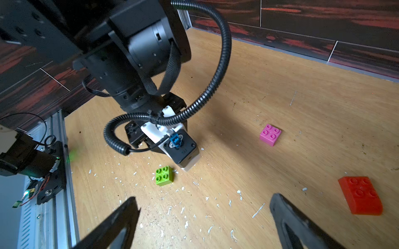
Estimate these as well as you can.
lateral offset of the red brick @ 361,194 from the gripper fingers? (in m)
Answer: right: 0.233
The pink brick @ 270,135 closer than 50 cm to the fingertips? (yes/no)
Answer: yes
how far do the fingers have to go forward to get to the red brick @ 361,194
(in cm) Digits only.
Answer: 7.8
